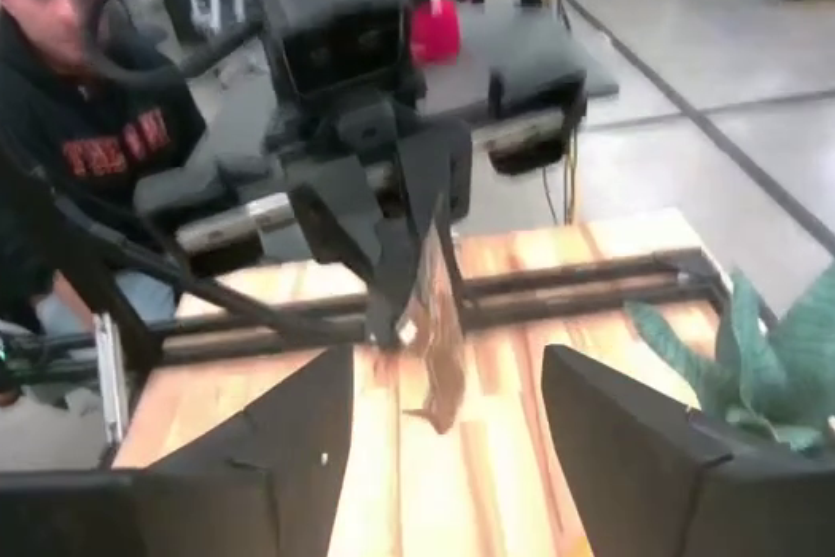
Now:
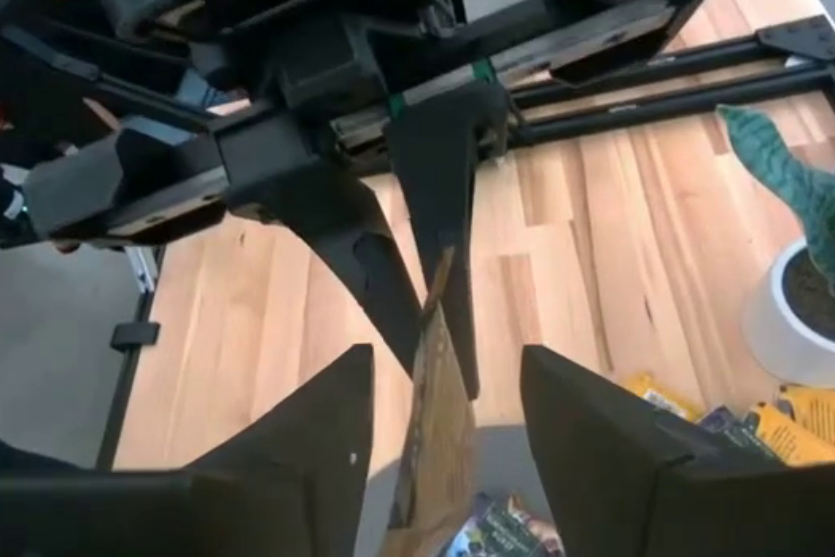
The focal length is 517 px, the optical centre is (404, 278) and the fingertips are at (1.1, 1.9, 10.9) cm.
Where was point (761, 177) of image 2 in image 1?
[661, 356]
